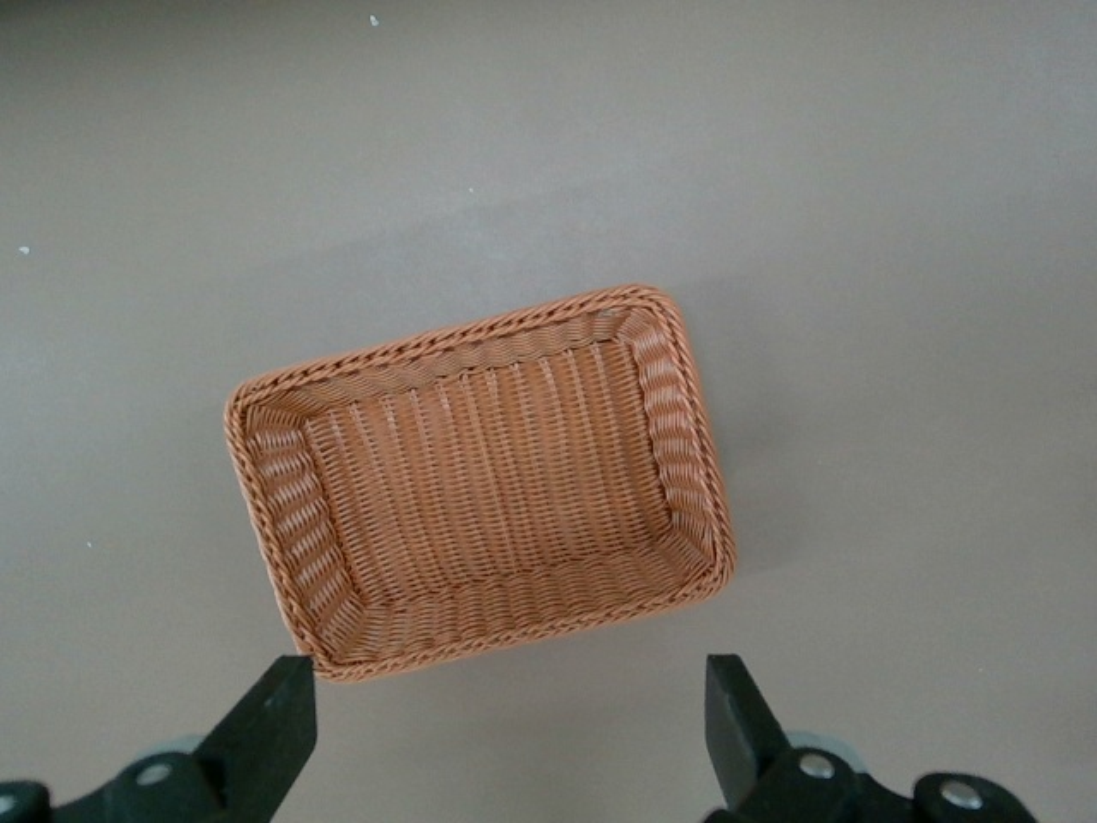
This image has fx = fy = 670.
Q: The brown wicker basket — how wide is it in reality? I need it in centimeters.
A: 24.3 cm
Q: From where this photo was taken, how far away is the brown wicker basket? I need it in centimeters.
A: 49.8 cm
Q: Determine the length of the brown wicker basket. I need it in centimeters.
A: 34.4 cm
